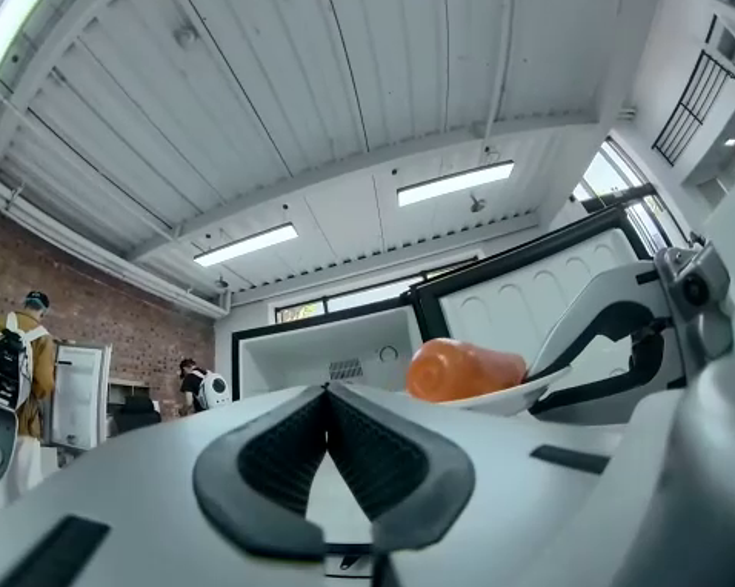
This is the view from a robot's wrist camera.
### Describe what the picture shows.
A wide-angle view from a gripper shows an open white fridge, another gripper by a white plate with an orange object on it, and two people with white backpacks near a brick wall.

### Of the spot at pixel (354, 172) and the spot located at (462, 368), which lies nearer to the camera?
the spot located at (462, 368)

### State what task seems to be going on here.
A robot gripper seems to be moving a plate with an orange object on it into or out of an open fridge.

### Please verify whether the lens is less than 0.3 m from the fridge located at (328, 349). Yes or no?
no

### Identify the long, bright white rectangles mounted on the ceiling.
They are ceiling light fixtures.

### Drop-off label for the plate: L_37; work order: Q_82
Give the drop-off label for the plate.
The drop-off label for the plate is L_37.

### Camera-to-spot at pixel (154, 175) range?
approximately 1.34 m

